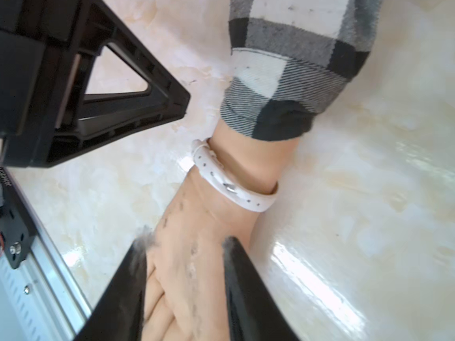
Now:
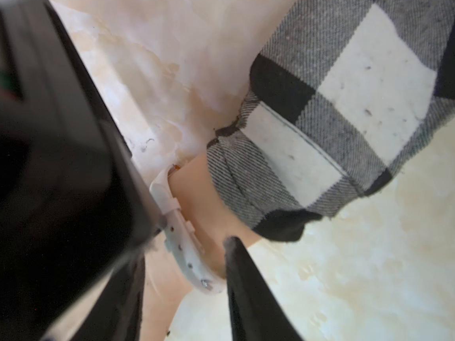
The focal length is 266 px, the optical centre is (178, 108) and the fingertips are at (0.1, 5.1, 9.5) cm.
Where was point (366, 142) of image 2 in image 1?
[299, 28]
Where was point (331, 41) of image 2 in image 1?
out of view
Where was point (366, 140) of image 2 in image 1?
[299, 27]
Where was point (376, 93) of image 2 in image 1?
out of view
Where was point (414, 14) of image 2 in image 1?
out of view
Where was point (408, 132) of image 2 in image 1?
[343, 3]
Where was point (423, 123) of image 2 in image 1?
out of view
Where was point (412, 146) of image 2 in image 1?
[353, 11]
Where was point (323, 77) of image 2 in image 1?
[251, 6]
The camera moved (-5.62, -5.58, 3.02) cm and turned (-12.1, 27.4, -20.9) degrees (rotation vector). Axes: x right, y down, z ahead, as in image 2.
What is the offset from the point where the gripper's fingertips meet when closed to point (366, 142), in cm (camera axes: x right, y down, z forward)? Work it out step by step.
Same point in image 1: (299, 28)
Lens distortion: small
With the camera's turn undone = (299, 28) rotated by (12.1, -27.4, 20.9) degrees = (199, 1)
Shift in x = 199 − 366 = -167 px
Pixels from centre = 199 − 178 = 21 px
Depth = (focal length × move right − pixels from centre × move ahead) ÷ shift = (266 × (-5.62) − 21 × 3.02) ÷ (-167) = (-1494.92 − 63.42) ÷ (-167) = -1558.34 ÷ (-167) = 9.3 cm
Right of the camera = (x − centre x) × depth ÷ focal length = (366 − 178) × 9.3 ÷ 266 = 6.6 cm
Down from the camera = (y − centre y) × depth ÷ focal length = (142 − 108) × 9.3 ÷ 266 = 1.2 cm
Offset = (right, down, depth) − fingertips = (6.6, 1.2, 9.3) − (0.1, 5.1, 9.5) = (6.5, -3.9, -0.2) cm
Would closing now pinch that exact spot? no
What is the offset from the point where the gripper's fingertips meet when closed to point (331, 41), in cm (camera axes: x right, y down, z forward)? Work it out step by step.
Same point in image 1: out of view, so can't triangulate
Estimated depth ≈ 10.0 cm
Right of the camera = (x − centre x) × depth ÷ focal length = (331 − 178) × 10.0 ÷ 266 = 5.8 cm
Down from the camera = (y − centre y) × depth ÷ focal length = (41 − 108) × 10.0 ÷ 266 = -2.5 cm
Offset = (right, down, depth) − fingertips = (5.8, -2.5, 10.0) − (0.1, 5.1, 9.5) = (5.7, -7.6, 0.5) cm
Would closing now pinch that exact spot? no
